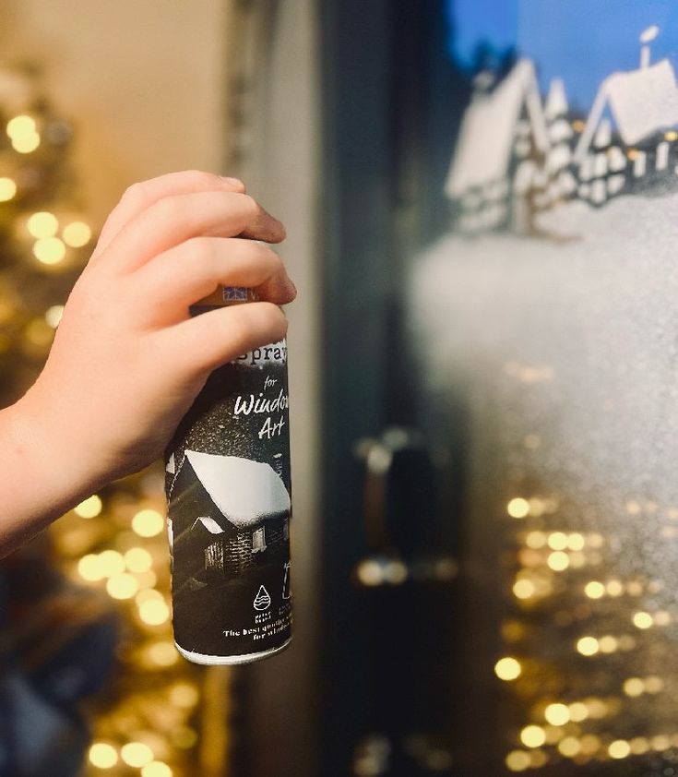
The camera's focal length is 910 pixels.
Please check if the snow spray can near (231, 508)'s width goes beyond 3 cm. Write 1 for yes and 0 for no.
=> 1
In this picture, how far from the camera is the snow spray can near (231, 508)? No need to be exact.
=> Its depth is about 38 cm.
